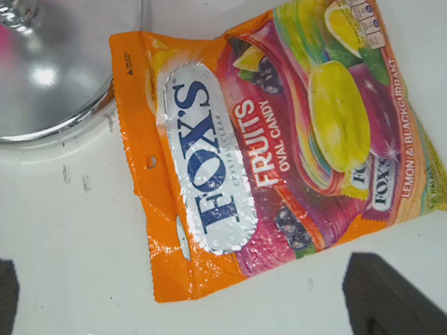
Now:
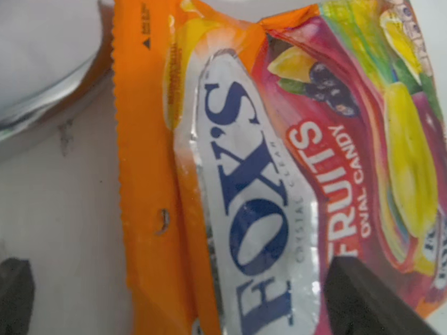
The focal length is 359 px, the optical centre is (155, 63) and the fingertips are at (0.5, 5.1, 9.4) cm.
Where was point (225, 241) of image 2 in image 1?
[185, 172]
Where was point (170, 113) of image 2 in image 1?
[153, 105]
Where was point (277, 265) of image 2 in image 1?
[222, 187]
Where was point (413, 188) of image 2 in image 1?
[339, 137]
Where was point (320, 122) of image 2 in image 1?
[254, 100]
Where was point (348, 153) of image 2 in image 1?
[267, 119]
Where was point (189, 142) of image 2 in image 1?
[162, 121]
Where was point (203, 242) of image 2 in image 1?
[174, 173]
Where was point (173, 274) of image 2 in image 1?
[159, 190]
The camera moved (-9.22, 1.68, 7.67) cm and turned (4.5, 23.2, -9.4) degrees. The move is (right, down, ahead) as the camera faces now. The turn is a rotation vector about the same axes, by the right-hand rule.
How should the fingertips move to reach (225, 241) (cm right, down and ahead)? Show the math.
In image 1: (185, 172)
Lens distortion: small
With the camera's turn undone = (185, 172) rotated by (-4.5, -23.2, 9.4) degrees = (12, 203)
Shift in x = 12 - 225 = -213 px
Pixels from centre = 12 - 155 = -143 px
Depth = (focal length × move right - pixels from centre × move ahead) / shift = (359 × (-9.22) - (-143) × 7.67) / (-213) = (-3309.98 - (-1096.81)) / (-213) = -2213.17 / (-213) = 10.4 cm
Right of the camera ≈ 2.0 cm
Down from the camera ≈ 4.8 cm
Offset = (right, down, depth) - fingertips = (2.0, 4.8, 10.4) - (0.5, 5.1, 9.4) = (1.5, -0.3, 1.0) cm
Between the fingers? maybe
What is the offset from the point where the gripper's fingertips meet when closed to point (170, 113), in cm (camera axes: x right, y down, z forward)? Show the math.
In image 1: (153, 105)
Lens distortion: small
With the camera's turn undone = (153, 105) rotated by (-4.5, -23.2, 9.4) degrees = (-12, 126)
Shift in x = -12 - 170 = -182 px
Pixels from centre = -12 - 155 = -167 px
Depth = (focal length × move right - pixels from centre × move ahead) / shift = (359 × (-9.22) - (-167) × 7.67) / (-182) = (-3309.98 - (-1280.89)) / (-182) = -2029.09 / (-182) = 11.1 cm
Right of the camera = (x - centre x) × depth / focal length = (170 - 155) × 11.1 / 359 = 0.5 cm
Down from the camera = (y - centre y) × depth / focal length = (113 - 63) × 11.1 / 359 = 1.5 cm
Offset = (right, down, depth) - fingertips = (0.5, 1.5, 11.1) - (0.5, 5.1, 9.4) = (0.0, -3.6, 1.7) cm
Between the fingers? no
